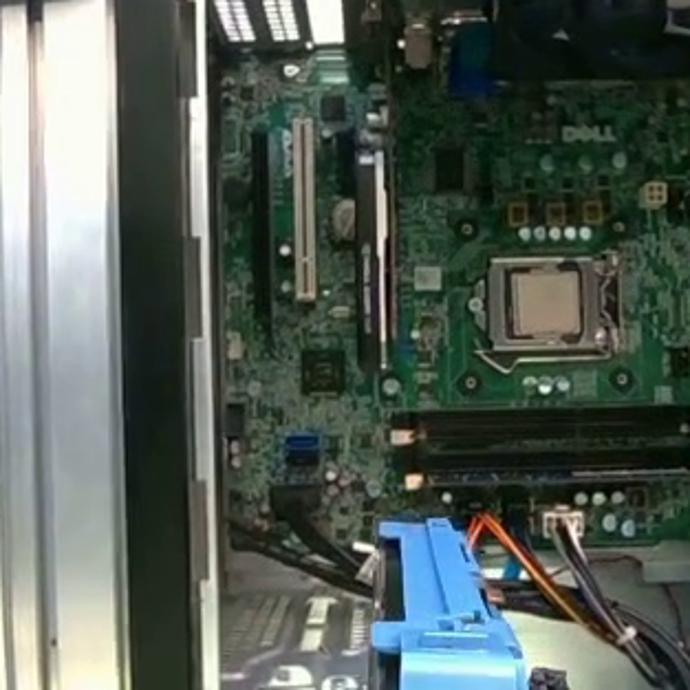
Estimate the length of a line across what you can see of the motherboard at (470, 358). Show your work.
Actual size ≈ 20.1 cm
Endpoints: (470, 98), (470, 510)
Size in pixels = 510 − 98 = 412 px
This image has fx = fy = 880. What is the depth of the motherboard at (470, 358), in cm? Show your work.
Distance from the camera = focal length × actual size ÷ size in pixels = 880 × 20.1 ÷ 412 = 42.9 cm
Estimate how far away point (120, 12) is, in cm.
26.7
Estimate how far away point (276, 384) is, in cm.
42.3
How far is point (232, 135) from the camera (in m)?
0.423
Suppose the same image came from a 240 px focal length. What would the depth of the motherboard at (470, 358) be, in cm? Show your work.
Distance from the camera = focal length × actual size ÷ size in pixels = 240 × 20.1 ÷ 412 = 11.7 cm
